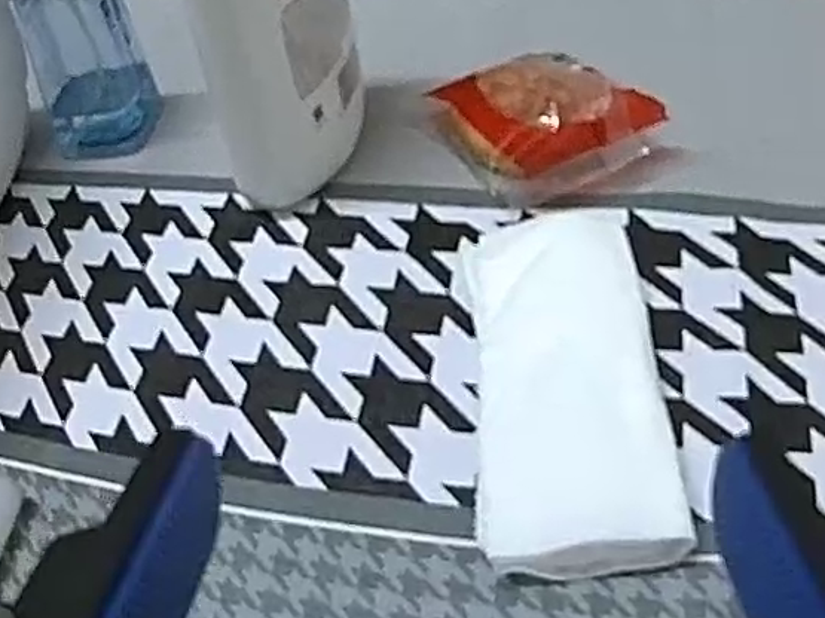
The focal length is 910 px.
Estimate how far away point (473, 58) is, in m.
0.383
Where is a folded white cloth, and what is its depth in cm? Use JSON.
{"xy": [576, 401], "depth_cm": 22.6}
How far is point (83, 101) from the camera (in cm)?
34.0
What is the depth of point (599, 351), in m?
0.237
